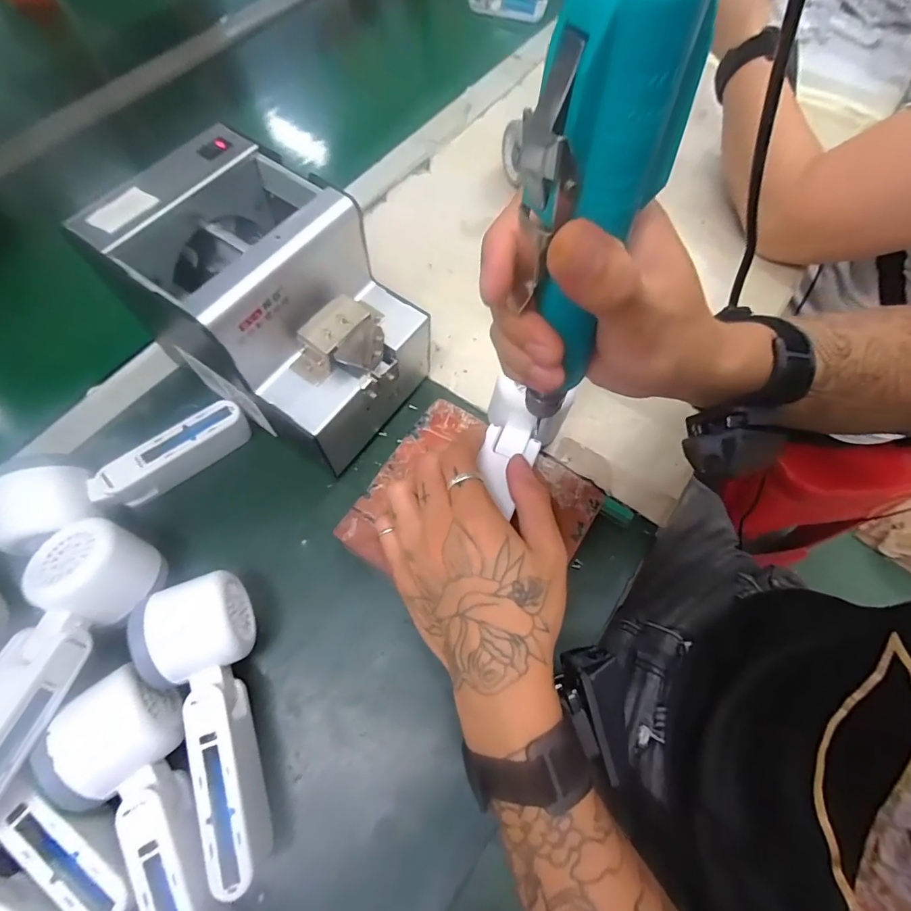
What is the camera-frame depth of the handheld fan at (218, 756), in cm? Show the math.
Edges: (150, 597), (248, 889)
True span across the line of sight ≈ 18.4 cm
Span in the image = √((248 - 150)² + (889 - 597)²) = 308 px
Focal length ≈ 460 px
Depth = focal length · true span / span in the image = 460 · 18.4 / 308 = 27.5 cm
